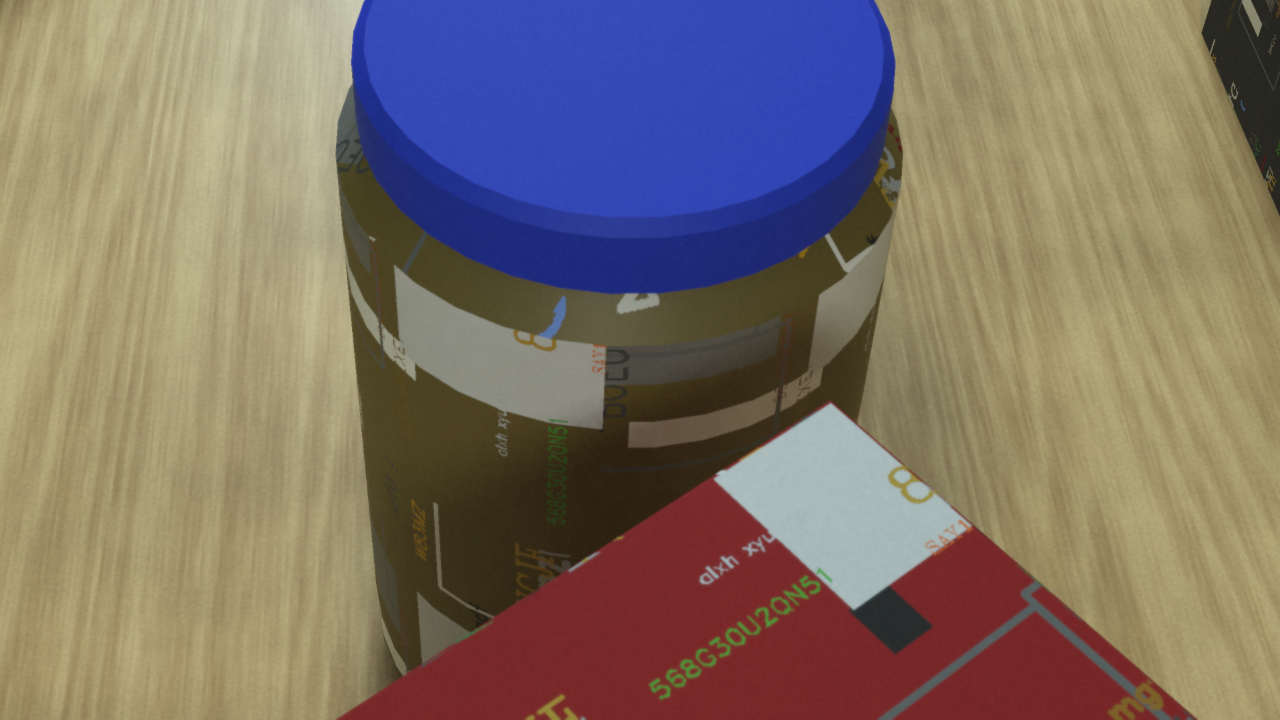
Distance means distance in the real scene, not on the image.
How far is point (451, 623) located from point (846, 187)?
0.11 m

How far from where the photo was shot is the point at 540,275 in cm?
28.9

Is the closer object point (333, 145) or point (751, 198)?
point (751, 198)

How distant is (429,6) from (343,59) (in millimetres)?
220

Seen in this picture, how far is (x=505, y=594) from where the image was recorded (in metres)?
0.34

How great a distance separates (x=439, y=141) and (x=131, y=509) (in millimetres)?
169

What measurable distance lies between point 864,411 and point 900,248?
0.05 m

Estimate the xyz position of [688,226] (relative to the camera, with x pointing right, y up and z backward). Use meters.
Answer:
(0.007, 0.018, -0.283)

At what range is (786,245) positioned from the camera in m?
0.29

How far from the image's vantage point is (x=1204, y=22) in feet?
1.80

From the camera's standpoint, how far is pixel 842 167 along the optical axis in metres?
0.29

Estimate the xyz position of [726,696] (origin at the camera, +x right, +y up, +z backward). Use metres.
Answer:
(0.009, -0.033, -0.205)

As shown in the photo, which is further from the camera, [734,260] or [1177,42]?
[1177,42]

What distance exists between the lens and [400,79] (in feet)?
0.98

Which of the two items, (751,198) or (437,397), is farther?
(437,397)

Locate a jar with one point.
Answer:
(596, 268)

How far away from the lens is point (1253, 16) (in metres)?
0.51

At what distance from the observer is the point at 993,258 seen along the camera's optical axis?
0.49m
